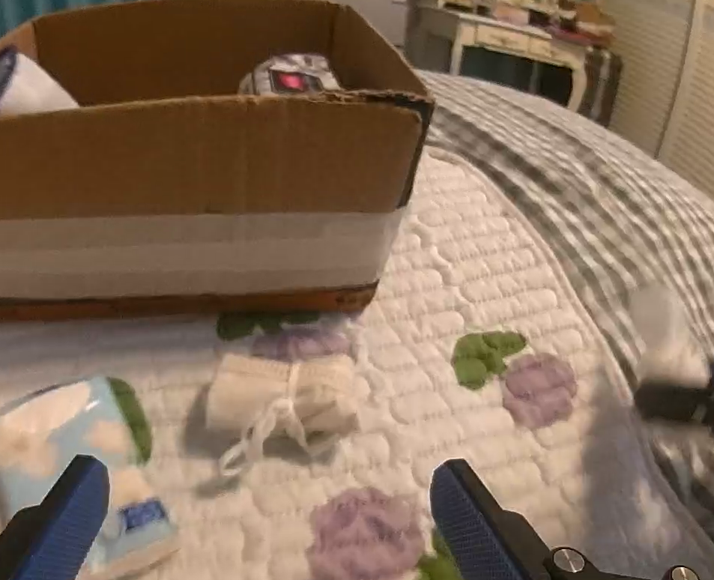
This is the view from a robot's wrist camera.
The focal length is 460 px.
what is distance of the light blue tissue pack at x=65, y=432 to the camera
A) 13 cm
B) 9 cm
A

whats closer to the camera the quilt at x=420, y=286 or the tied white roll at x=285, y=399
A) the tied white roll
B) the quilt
A

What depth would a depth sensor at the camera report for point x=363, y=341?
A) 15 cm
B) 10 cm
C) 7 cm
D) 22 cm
D

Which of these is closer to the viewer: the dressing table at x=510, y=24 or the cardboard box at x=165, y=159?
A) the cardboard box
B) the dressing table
A

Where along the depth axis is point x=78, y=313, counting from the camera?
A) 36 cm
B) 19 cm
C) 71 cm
B

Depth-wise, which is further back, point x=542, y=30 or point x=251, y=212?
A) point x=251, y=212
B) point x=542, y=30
B

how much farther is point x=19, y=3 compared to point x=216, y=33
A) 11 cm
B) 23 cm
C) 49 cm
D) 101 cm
D

